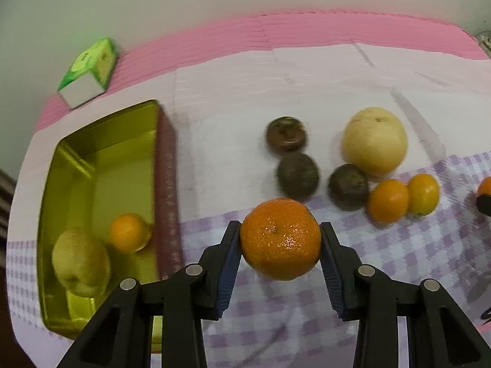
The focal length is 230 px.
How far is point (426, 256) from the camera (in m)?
0.17
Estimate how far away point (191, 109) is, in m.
0.25
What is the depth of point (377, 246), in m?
0.17
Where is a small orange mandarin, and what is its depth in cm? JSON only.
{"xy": [281, 233], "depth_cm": 9.4}
